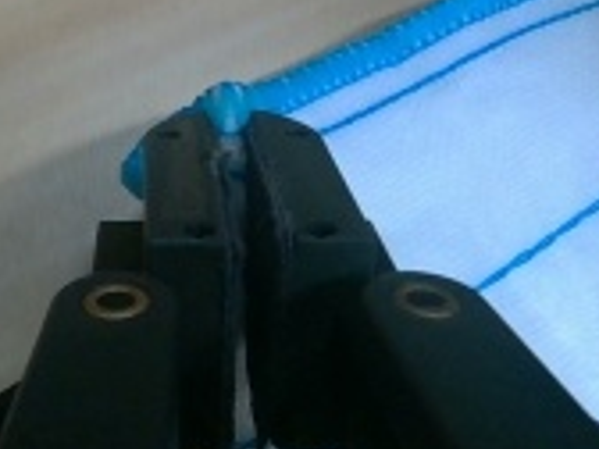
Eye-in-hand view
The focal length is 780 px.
Q: distance between the surface at (590, 51) and the cloth at (543, 194) (cm)? Roughly is fine. Leave out the unit.
Answer:
4
The cloth at (543, 194) vs the surface at (376, 283): is the first one nearer the camera? Answer yes or no.
Answer:
no
which one is more distant the surface at (393, 190) or the surface at (233, 187)
Answer:
surface at (393, 190)
Tell me the distance from the camera to the surface at (518, 94). (Unit: cm) Roughly is fine. Leave out the unit.
Answer:
15
Work out whether the surface at (590, 51) or the surface at (119, 169) is the more distant one.
Answer:
surface at (590, 51)
Depth to the surface at (582, 137), please. (Unit: cm) Roughly is fine. Leave out the unit.
Answer:
15
How far does the surface at (119, 169) sit from the surface at (376, 283) (cm)? Roughly is fine. Leave out the unit.
Answer:
7
